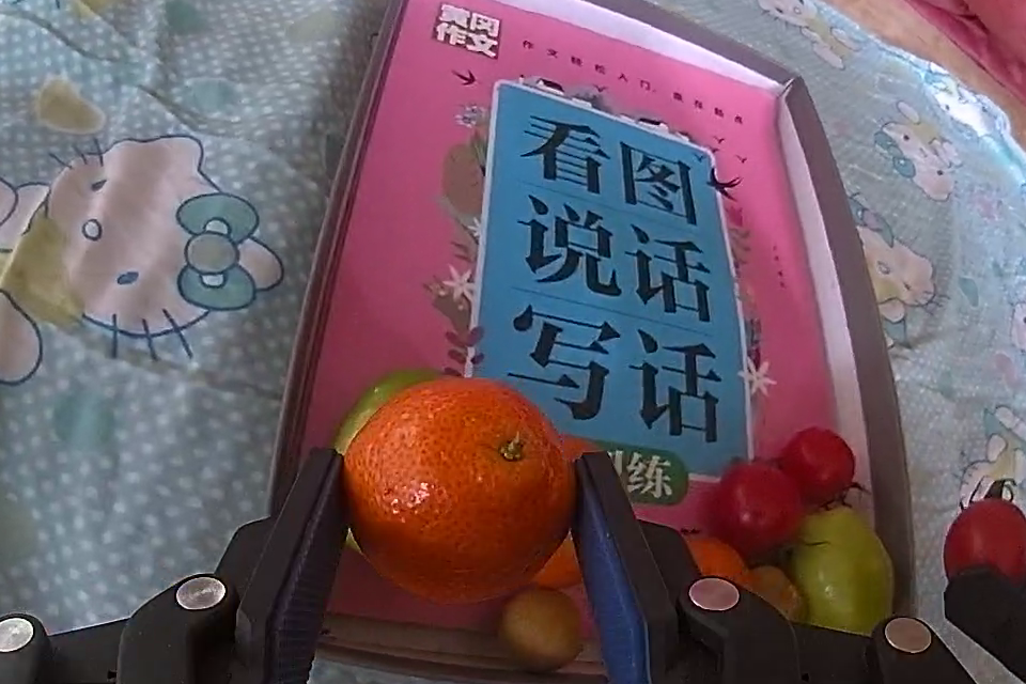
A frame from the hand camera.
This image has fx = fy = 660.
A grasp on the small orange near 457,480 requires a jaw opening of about 3.7 centimetres.
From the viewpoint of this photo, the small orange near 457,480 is 9.9 centimetres away.
